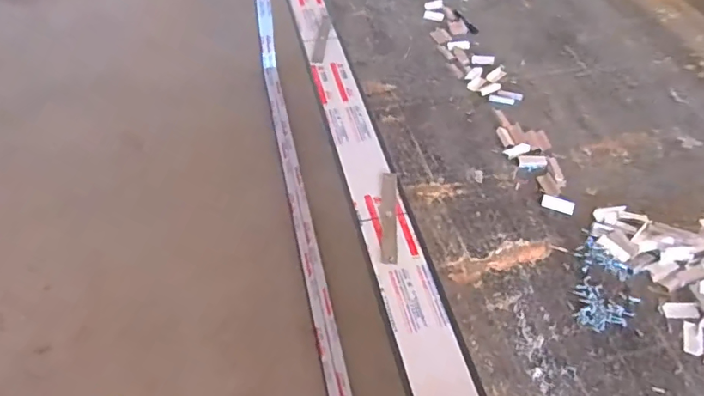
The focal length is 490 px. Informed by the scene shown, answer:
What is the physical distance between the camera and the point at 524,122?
1.354 m

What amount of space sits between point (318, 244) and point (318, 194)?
0.219 meters

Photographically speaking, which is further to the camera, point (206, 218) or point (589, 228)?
point (206, 218)

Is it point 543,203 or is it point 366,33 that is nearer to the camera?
point 543,203

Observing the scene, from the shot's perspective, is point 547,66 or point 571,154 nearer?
point 571,154

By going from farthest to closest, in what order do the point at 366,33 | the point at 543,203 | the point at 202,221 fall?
1. the point at 202,221
2. the point at 366,33
3. the point at 543,203

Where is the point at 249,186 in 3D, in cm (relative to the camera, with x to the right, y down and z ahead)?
(-47.1, -5.2, 218.5)

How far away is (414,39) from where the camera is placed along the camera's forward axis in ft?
5.178

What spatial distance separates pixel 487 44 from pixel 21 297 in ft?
7.578

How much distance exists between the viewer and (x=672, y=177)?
1253mm

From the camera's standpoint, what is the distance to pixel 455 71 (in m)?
1.468

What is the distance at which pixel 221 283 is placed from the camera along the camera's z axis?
180.7cm

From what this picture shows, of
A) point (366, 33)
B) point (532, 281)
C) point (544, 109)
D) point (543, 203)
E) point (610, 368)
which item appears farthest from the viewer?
point (366, 33)

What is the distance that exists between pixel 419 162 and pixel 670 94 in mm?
784

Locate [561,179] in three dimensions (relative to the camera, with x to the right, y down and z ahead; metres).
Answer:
(0.504, -0.047, 1.209)

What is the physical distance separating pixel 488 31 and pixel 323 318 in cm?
112.0

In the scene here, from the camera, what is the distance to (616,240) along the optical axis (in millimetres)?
1109

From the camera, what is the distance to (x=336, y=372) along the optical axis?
1.625 meters

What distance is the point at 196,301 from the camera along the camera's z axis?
68.48 inches

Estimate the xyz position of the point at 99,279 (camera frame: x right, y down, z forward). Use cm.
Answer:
(-93.3, 29.9, 174.7)

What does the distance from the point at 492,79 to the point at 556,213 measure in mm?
492

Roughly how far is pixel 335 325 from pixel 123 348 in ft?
2.400

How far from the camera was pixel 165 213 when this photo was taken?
6.656ft
